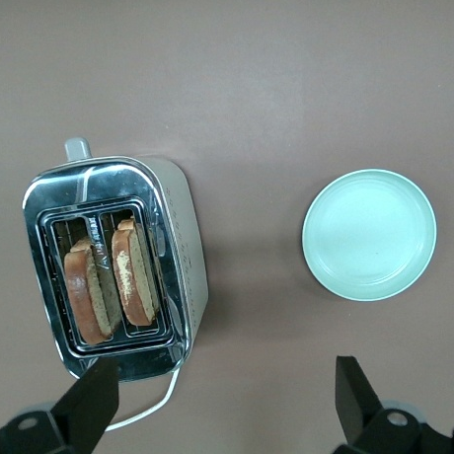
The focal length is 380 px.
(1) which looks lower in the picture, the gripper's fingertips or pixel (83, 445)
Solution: pixel (83, 445)
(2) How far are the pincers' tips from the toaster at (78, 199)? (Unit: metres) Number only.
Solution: 0.296
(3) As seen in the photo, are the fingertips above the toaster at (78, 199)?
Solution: no
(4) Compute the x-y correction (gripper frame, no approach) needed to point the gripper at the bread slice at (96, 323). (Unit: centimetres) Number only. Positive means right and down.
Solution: [-14.6, 5.9]
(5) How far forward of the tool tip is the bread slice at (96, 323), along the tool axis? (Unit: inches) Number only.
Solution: 8.4
